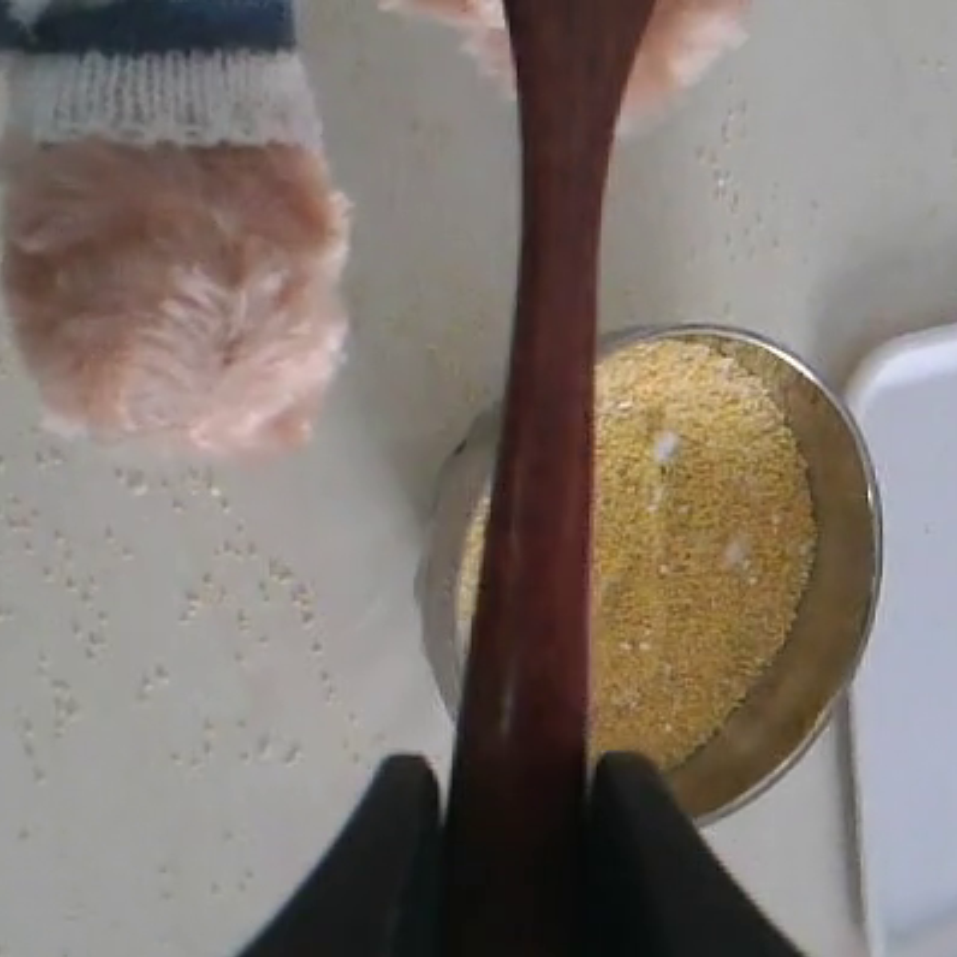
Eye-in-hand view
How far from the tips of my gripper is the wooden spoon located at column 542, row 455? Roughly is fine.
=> 4 cm
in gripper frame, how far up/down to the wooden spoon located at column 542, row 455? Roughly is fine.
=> up: 4 cm
